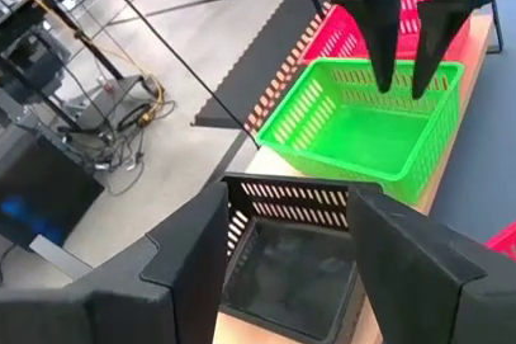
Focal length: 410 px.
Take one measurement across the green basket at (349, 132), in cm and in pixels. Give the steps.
Actual size ≈ 15.4 cm
Opposite edges: (289, 92), (449, 138)
Size in pixels = sqrt((449 - 289)^2 + (138 - 92)^2) = 166 px
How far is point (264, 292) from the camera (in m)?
0.340
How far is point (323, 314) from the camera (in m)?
0.303
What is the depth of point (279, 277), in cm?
34.2
